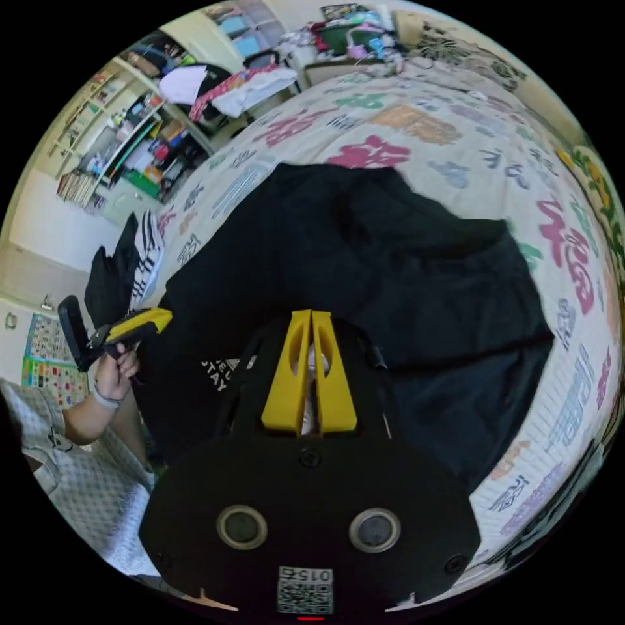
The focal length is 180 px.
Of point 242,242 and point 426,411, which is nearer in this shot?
point 426,411

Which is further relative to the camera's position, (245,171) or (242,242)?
(245,171)

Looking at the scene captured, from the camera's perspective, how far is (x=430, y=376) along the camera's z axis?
5.85 inches

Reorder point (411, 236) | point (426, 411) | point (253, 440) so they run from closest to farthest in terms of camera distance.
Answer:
point (253, 440), point (426, 411), point (411, 236)

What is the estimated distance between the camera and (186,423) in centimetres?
23.2

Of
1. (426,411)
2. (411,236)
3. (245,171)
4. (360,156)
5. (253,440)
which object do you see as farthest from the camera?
(245,171)

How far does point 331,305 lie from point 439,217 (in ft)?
0.563

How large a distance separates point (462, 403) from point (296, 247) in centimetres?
25.5

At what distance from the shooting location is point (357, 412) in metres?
0.062

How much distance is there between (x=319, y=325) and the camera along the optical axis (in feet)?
0.340

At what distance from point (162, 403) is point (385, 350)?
0.399 m

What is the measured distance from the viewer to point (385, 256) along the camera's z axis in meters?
0.180

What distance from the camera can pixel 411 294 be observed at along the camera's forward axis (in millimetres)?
166

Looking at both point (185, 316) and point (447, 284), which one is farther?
point (185, 316)

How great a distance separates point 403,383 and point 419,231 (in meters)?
0.163

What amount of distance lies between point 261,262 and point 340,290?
11.3 cm

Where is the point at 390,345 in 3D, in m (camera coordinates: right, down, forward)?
(0.074, 0.028, 0.167)

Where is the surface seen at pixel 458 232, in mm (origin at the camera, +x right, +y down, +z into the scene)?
(168, -97, 158)

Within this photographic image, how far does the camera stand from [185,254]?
0.311m

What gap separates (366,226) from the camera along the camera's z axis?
0.631 feet

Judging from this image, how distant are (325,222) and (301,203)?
5.3 cm

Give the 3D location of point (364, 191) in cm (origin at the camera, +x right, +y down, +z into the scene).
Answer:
(6.7, -16.3, 20.0)

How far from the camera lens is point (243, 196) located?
0.286 m
